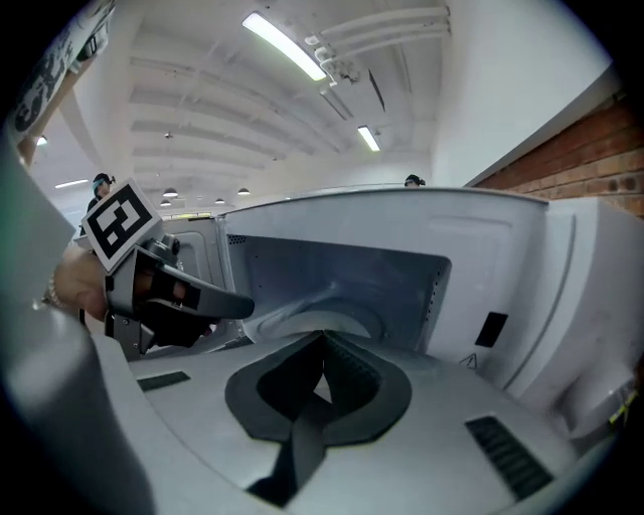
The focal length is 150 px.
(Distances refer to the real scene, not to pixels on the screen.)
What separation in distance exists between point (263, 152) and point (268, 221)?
523.0 cm

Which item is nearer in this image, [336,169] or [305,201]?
[305,201]

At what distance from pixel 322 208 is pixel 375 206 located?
3.7 centimetres

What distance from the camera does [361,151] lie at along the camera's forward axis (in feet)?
13.594

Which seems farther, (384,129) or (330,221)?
(384,129)

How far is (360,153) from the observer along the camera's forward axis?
417.6cm

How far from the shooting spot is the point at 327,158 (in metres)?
4.512

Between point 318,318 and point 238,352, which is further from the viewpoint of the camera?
point 318,318

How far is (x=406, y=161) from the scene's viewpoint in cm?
369.8

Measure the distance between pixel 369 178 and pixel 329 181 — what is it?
1.345 m

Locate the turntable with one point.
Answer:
(347, 320)

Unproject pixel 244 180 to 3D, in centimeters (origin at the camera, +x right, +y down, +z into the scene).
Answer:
(-297.9, -280.6, 490.9)

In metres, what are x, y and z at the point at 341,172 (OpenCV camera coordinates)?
(0.573, -2.778, 4.647)

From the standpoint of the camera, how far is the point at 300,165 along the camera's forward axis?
4.748 meters

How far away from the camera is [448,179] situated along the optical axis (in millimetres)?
1847

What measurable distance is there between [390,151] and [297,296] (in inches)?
201.29

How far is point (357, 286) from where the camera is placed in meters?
0.396

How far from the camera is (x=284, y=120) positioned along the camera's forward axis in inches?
109.90
